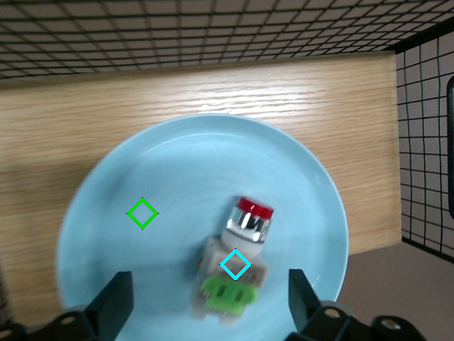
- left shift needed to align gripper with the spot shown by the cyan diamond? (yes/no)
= No.
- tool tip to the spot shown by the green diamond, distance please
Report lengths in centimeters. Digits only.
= 6.1
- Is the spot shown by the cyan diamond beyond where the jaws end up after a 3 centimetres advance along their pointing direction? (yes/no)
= No.
